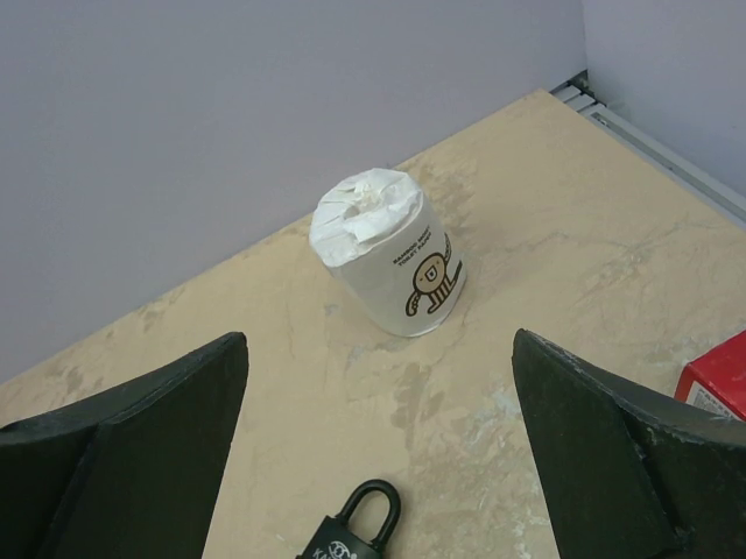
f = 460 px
### If the image were rotated 180 degrees, which side would the red box seen at (x=713, y=381) be on, right or left?
Left

### Suppose a toy car drives from the red box seen at (x=713, y=381) straight to the photo's left side. Does it have to cross the middle of the photo?
Yes

